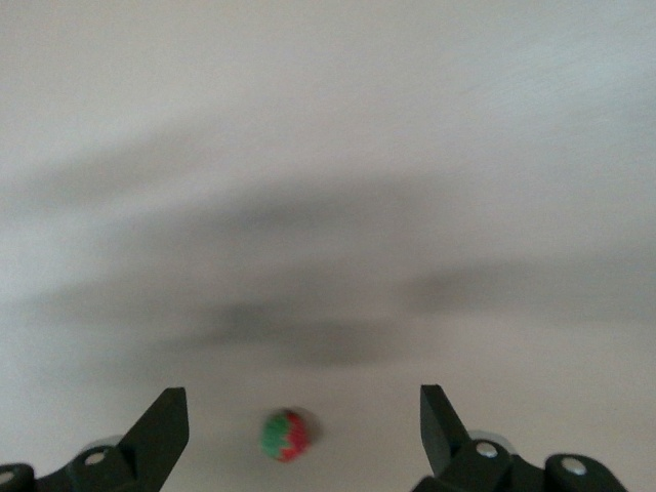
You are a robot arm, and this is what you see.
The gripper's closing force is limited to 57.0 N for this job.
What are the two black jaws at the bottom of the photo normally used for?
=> They are normally used for gripping and picking up objects.
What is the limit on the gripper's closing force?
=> The closing force is limited to 57.0 N.
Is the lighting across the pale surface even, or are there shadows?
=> The lighting is uneven, with soft, blurry shadows across the middle of the surface.
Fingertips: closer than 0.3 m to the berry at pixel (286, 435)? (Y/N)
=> Y.
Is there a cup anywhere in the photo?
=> No, there is no cup in view.
